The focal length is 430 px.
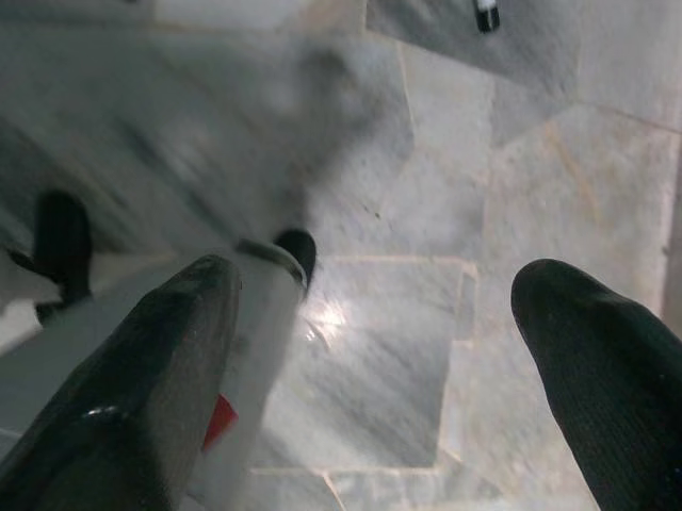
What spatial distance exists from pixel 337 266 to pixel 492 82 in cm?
34.5

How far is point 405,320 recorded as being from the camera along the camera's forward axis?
62.8 centimetres

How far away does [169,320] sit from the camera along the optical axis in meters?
0.069

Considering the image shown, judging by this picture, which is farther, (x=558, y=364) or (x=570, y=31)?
(x=570, y=31)

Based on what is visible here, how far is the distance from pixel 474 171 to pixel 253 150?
31.6 centimetres

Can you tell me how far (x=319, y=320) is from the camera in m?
0.624

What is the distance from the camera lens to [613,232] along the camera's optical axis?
2.084ft

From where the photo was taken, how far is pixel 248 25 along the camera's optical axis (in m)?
0.592

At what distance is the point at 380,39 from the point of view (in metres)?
0.600

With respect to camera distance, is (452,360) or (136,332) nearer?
(136,332)

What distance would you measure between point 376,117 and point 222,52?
231mm

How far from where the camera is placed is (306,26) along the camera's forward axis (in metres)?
0.595

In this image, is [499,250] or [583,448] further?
[499,250]

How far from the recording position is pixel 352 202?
0.614 m

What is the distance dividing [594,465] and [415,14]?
2.129 feet

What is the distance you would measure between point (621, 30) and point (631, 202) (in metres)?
0.249

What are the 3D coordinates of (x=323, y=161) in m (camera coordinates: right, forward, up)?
(-0.021, 0.609, 0.132)

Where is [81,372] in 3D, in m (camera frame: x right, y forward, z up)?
(-0.035, 0.060, -0.016)

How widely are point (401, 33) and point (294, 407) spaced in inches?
21.82

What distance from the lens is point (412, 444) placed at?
0.636 m

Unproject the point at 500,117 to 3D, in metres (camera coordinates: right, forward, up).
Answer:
(0.232, 0.615, 0.197)
